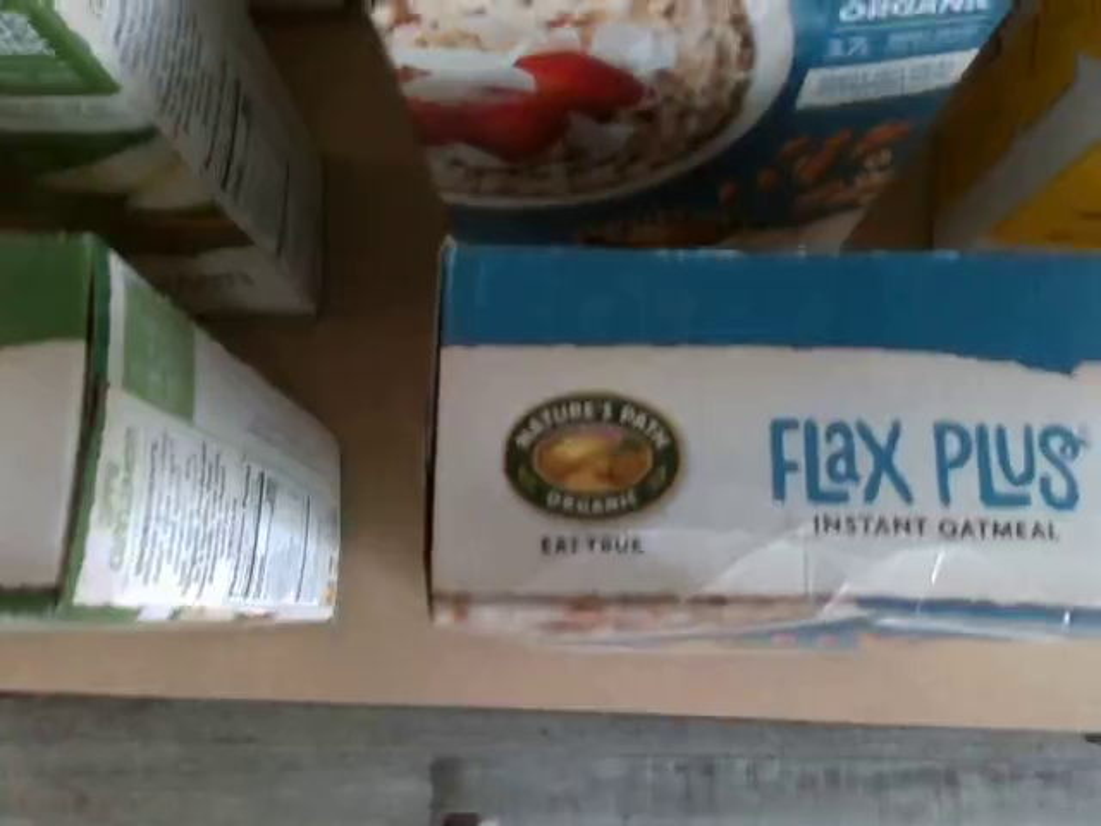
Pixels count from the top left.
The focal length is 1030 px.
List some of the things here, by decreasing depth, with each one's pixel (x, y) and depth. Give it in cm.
yellow box: [1019, 154], 31.8 cm
green and white box: [167, 131], 24.3 cm
blue cereal box: [608, 123], 23.6 cm
green and white box: [148, 472], 19.9 cm
blue and white oatmeal box: [709, 446], 17.1 cm

